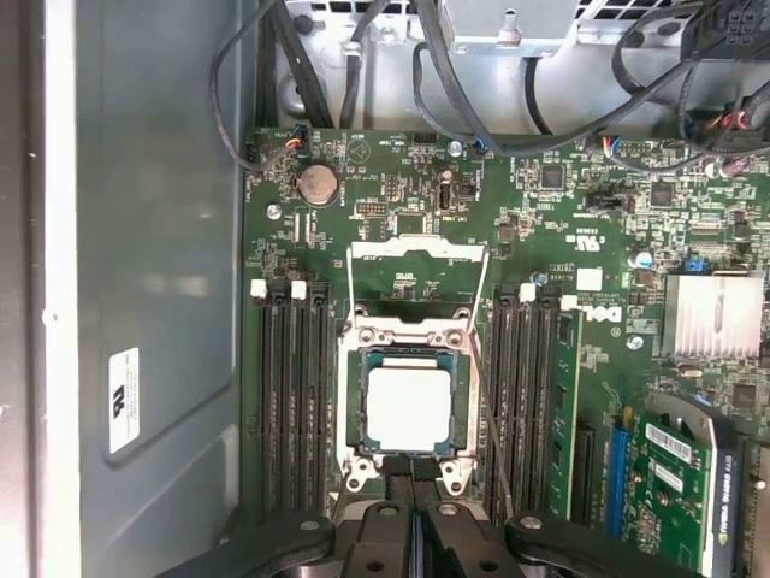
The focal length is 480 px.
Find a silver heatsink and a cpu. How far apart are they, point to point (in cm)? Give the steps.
Silver heatsink: at (716, 312), depth ~ 24.6 cm
Cpu: at (409, 405), depth ~ 25.4 cm
Gap across the image ~ 16.7 cm
Depth gap = 25.4 - 24.6 = 0.8 cm
Distance = sqrt(gap across the image**2 + depth gap**2) = sqrt(16.7**2 + 0.8**2) = 16.7 cm
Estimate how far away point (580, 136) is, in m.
0.243
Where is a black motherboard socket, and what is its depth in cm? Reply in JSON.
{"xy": [365, 383], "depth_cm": 25.7}
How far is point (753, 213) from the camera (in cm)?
25.2
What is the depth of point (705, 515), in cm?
19.0
